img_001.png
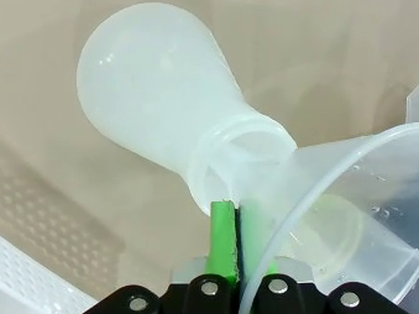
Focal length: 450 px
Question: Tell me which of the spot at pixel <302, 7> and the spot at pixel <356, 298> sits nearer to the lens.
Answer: The spot at pixel <356, 298>, it seems.

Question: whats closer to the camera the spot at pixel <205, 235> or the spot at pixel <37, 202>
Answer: Going with the spot at pixel <37, 202>.

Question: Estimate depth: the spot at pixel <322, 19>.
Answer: 35.4 cm, roughly.

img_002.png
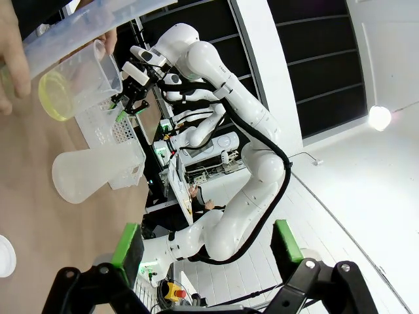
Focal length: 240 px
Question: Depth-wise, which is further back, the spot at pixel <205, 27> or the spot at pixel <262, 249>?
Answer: I think the spot at pixel <205, 27>.

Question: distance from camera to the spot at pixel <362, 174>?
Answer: 359.8 cm from the camera.

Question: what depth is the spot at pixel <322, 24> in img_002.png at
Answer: Approximately 397.9 cm.

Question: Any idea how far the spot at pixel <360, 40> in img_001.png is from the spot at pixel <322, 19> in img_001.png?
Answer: Close to 4.9 cm.

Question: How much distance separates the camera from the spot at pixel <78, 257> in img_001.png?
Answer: Estimated at 36.2 cm.

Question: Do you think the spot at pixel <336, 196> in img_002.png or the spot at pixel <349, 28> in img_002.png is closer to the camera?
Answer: The spot at pixel <336, 196> in img_002.png is nearer the lens.

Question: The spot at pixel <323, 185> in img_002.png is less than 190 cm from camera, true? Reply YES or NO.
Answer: NO

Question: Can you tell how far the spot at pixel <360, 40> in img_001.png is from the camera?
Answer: Roughly 37.8 cm.

